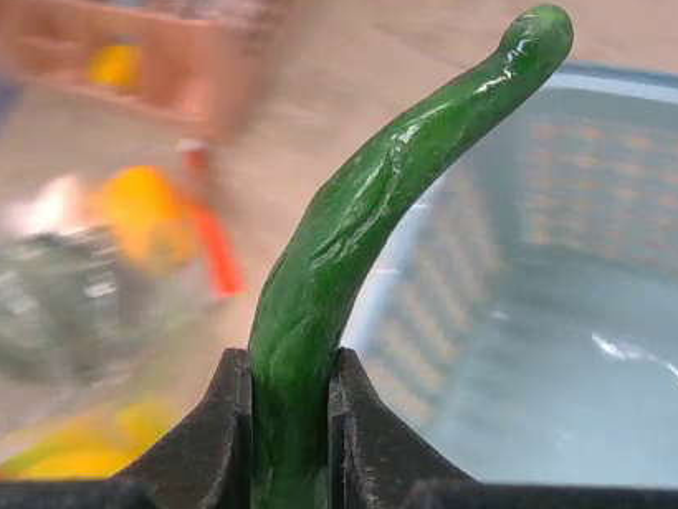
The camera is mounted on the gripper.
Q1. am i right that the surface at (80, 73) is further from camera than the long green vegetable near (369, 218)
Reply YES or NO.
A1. YES

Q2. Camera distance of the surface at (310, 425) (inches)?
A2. 4.7 in

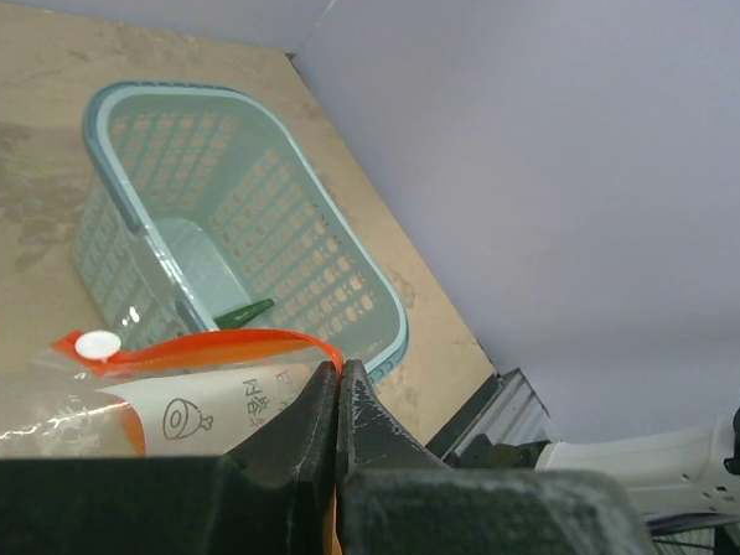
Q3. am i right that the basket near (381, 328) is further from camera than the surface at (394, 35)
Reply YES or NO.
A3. NO

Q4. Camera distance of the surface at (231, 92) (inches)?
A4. 17.3 in

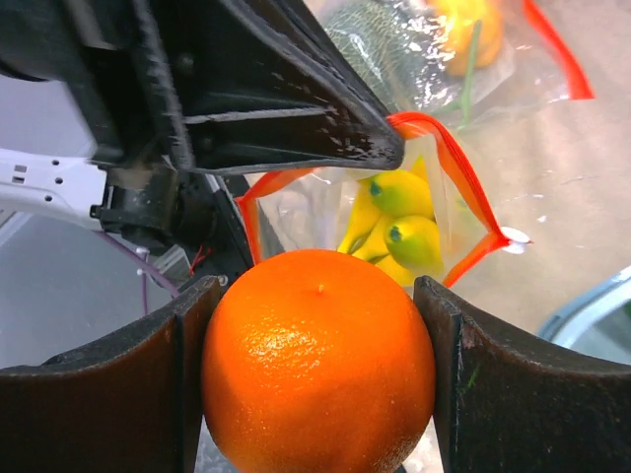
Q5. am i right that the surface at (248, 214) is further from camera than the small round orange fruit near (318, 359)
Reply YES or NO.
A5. YES

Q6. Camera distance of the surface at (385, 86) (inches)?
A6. 13.0 in

